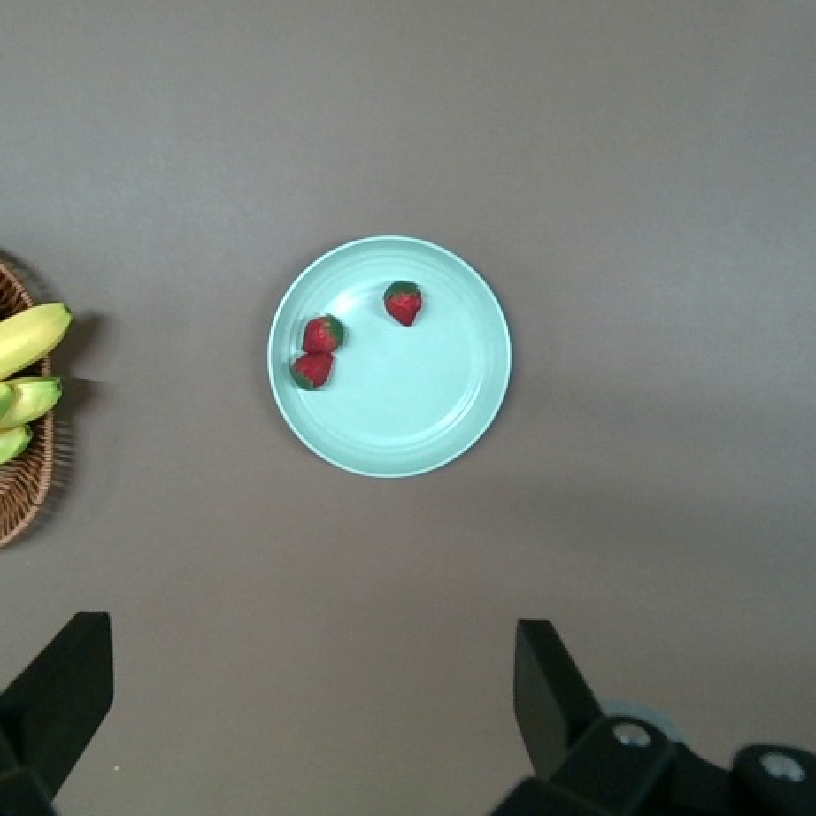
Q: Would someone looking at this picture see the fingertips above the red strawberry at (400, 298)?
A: No.
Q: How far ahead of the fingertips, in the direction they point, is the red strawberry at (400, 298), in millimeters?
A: 393 mm.
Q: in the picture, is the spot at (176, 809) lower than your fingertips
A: Yes.
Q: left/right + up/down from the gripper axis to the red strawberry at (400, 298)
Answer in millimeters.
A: 44 mm to the right; 108 mm up.
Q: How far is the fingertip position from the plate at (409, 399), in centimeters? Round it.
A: 43 cm.
